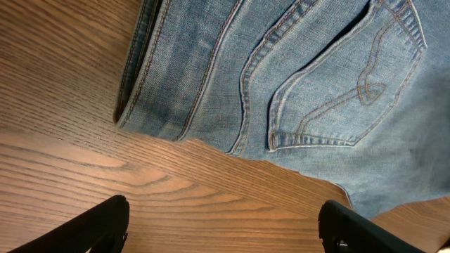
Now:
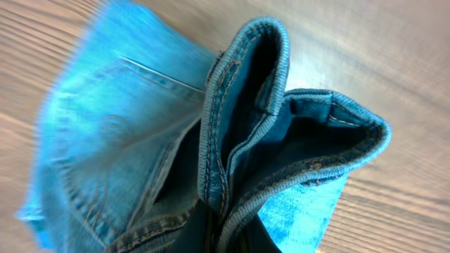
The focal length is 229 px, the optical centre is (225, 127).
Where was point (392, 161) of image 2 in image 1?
out of view
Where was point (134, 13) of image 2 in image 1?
out of view
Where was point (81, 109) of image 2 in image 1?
out of view
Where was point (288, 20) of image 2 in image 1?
out of view
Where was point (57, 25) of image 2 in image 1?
out of view
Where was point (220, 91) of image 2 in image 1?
moved
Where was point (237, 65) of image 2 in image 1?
moved
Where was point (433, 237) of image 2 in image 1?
out of view
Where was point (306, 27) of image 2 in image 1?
out of view
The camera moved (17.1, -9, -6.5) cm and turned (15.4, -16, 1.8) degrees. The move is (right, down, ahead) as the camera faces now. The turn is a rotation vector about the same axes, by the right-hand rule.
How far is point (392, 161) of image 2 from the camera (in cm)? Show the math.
Match in image 1: out of view, so can't triangulate
Depth ≈ 25.1 cm
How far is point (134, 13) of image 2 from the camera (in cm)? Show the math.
Match in image 1: out of view, so can't triangulate
Depth ≈ 21.8 cm
